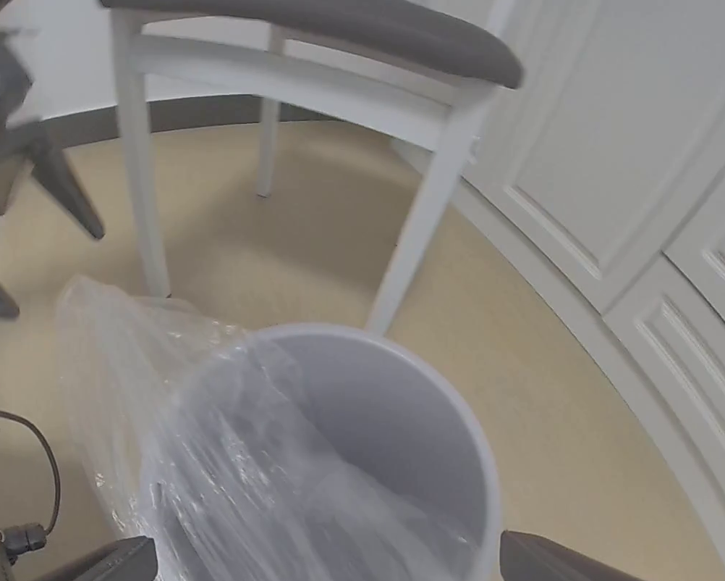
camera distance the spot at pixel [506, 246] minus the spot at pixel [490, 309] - 0.14 m
